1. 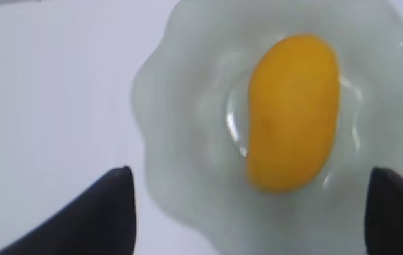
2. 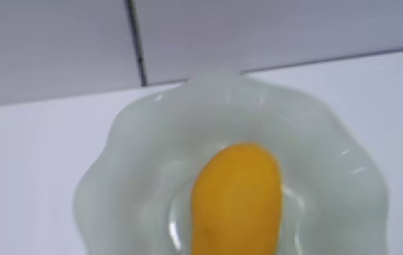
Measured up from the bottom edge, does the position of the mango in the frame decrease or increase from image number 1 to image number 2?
decrease
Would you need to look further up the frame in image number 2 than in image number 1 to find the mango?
no
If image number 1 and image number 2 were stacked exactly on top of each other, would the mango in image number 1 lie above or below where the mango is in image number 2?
above
